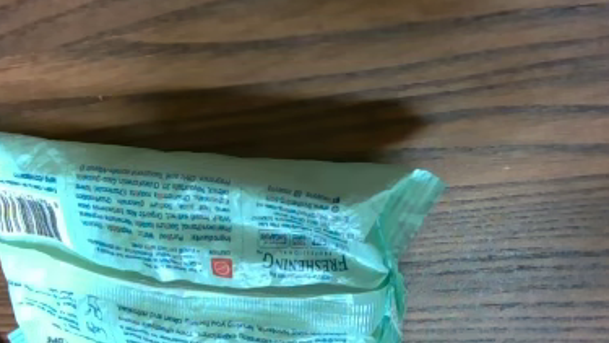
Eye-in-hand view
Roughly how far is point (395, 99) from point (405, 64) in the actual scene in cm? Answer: 1 cm.
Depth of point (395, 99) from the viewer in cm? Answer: 13 cm.
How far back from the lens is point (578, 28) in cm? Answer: 12 cm.
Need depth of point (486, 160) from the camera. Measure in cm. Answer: 13 cm.
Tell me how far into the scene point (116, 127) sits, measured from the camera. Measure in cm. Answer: 15 cm.
